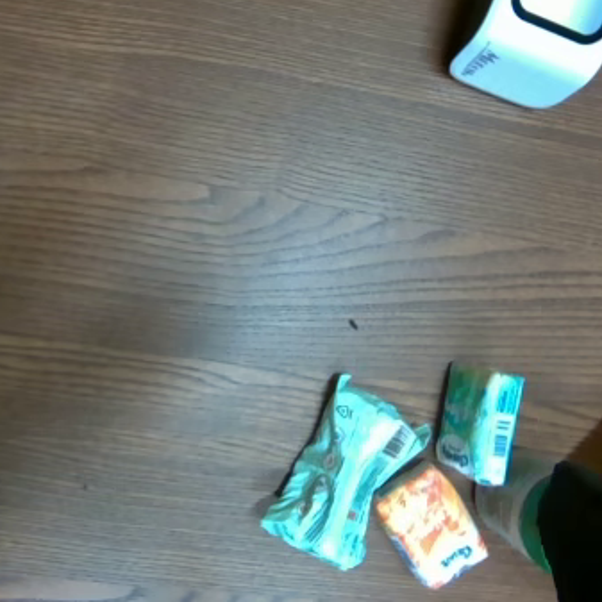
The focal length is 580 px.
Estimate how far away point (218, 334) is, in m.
0.41
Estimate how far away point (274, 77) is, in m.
0.42
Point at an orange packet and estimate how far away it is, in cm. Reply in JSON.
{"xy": [427, 522], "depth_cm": 40.6}
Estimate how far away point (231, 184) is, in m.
0.41
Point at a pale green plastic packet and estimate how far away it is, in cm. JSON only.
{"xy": [368, 442], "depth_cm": 39.7}
